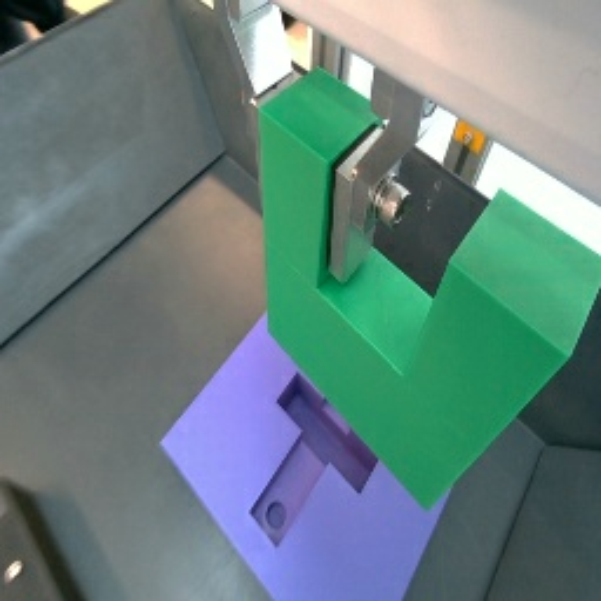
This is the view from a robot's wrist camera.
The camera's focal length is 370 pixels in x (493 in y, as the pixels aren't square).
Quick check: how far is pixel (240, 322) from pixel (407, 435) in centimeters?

34.2 centimetres

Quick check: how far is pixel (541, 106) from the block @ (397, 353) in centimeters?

8.2 centimetres

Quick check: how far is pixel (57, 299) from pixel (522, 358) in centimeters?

53.5 centimetres

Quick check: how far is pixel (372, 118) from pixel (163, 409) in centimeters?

37.4 centimetres

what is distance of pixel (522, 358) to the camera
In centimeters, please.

9.1 centimetres

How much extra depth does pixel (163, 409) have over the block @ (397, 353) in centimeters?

28.7 centimetres

